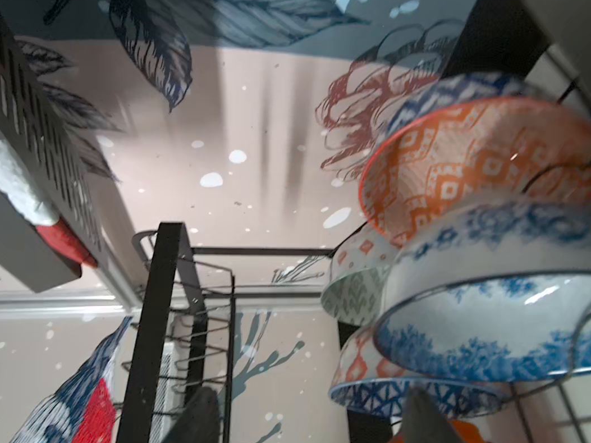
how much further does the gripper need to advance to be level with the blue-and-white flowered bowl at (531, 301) 9.1cm.
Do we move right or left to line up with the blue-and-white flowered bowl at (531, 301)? Right.
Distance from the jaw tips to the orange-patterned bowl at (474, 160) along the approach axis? 16.0cm.
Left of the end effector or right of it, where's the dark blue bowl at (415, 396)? Right.
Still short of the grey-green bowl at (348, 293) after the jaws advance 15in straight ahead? Nope.
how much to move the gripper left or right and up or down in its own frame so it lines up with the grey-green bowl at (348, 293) Right: 3.3cm and down: 12.1cm.
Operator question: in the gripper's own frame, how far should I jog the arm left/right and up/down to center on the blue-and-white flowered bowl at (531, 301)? Right: 11.9cm and down: 5.3cm.
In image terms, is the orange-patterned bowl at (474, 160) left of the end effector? Nope.
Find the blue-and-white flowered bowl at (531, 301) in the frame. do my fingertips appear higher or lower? Lower.
